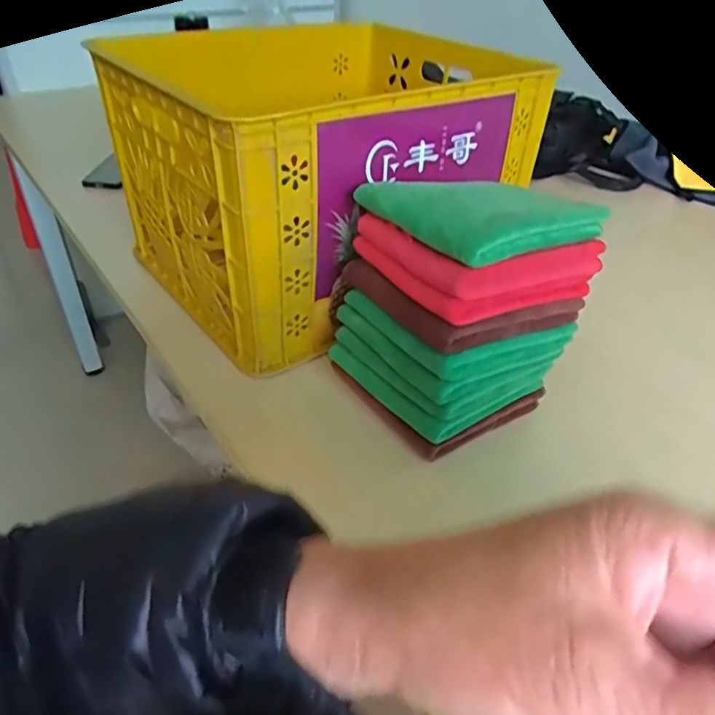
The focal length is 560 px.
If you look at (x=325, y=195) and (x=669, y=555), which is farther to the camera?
(x=325, y=195)

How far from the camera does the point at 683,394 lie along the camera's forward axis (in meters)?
1.248

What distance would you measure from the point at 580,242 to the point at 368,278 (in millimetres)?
209

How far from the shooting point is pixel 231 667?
0.637 ft

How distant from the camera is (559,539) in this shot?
0.460 feet

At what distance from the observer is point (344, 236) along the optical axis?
24.75 inches

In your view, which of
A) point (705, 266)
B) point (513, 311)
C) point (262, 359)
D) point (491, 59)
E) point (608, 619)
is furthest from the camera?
point (705, 266)

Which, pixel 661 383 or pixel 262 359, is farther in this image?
pixel 661 383

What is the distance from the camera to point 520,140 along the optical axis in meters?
0.764

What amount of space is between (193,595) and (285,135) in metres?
0.456

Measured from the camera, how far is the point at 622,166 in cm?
144.7

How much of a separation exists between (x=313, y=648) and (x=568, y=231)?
1.443ft

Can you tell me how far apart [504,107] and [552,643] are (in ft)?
2.299

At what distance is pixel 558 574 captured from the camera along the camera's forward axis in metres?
0.135

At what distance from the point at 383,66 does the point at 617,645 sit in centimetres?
108.3

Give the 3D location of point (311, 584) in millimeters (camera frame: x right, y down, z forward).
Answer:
(-14, 70, 172)

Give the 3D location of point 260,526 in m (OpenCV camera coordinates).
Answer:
(-0.035, 0.060, 0.200)

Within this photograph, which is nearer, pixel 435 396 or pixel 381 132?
pixel 435 396

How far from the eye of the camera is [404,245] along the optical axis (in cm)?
52.0

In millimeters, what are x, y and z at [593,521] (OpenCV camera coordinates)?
(59, 41, 140)

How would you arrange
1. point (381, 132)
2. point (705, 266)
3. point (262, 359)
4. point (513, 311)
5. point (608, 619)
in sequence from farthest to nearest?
point (705, 266), point (262, 359), point (381, 132), point (513, 311), point (608, 619)

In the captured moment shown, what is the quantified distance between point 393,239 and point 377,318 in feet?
0.298

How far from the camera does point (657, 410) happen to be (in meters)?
1.267
